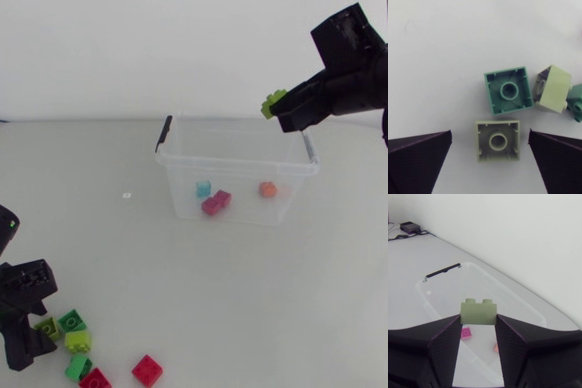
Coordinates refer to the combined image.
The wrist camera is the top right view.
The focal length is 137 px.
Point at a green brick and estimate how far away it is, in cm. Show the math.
Position in the image: (509, 90)
Edge pixels: (504, 70), (513, 111)
Size in pixels = sqrt((513 - 504)**2 + (111 - 70)**2) = 42 px
True size ~ 3.1 cm
Depth = focal length * true size / size in pixels = 137 * 3.1 / 42 = 10.1 cm
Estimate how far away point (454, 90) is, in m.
0.12
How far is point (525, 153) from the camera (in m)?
0.12
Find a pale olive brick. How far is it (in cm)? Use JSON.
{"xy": [498, 140], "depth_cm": 10.1}
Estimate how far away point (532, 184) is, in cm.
11.6
